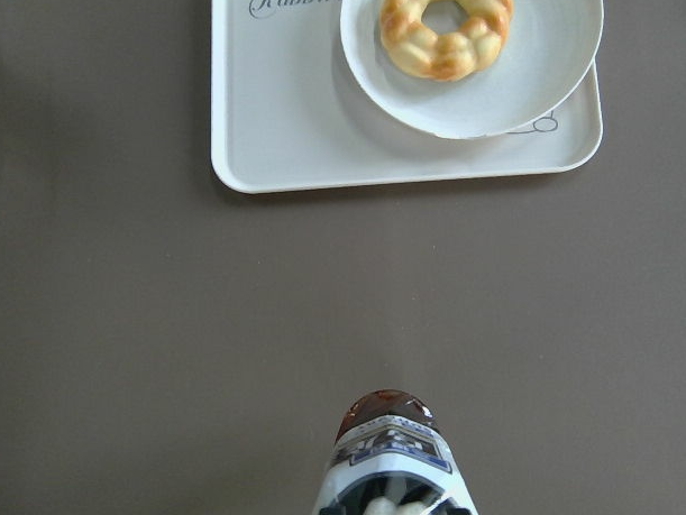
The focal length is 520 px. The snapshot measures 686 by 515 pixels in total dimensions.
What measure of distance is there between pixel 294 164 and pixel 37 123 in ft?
0.78

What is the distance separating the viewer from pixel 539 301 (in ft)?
1.27

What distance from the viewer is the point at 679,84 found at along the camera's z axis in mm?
396

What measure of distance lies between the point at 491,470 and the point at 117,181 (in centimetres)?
37.7

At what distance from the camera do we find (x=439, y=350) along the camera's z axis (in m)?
0.39

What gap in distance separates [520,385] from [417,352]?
0.256 ft

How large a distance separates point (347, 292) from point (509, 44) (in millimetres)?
237

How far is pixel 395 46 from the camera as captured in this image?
40.1cm

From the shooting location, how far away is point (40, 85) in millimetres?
468

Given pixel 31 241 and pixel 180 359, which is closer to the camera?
pixel 180 359

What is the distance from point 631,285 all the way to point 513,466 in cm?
15.8

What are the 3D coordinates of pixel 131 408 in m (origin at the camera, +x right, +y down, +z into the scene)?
(-0.167, 0.120, 0.413)

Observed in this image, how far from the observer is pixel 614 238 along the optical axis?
1.266 ft

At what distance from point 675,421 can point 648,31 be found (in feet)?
0.98

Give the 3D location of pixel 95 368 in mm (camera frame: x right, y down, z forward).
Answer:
(-199, 90, 422)

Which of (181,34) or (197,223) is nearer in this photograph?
(197,223)

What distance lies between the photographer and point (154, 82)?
17.87 inches

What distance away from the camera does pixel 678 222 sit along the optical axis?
382 millimetres

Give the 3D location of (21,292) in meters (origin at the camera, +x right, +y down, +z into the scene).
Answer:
(-0.271, 0.029, 0.440)

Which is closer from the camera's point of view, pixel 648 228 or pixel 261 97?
pixel 648 228

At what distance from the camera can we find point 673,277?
0.38 meters
